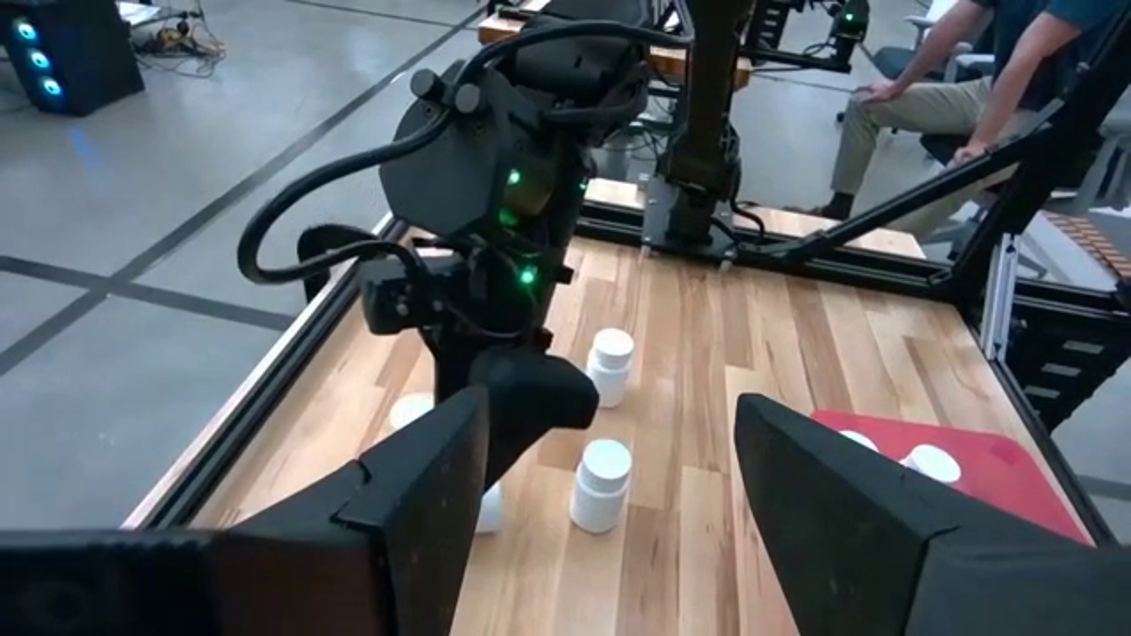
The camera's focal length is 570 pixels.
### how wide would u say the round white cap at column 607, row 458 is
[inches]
1.4in

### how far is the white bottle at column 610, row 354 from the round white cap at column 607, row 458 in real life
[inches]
4.5in

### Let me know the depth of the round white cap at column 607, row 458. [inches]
16.5in

